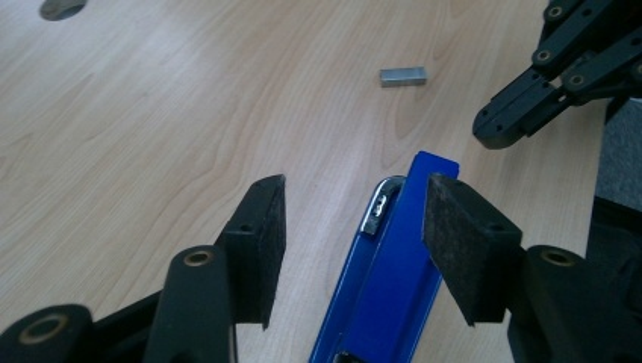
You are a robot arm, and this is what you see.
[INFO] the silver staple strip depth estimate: 262 mm
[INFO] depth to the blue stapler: 156 mm
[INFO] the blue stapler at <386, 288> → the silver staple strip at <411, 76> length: 176 mm
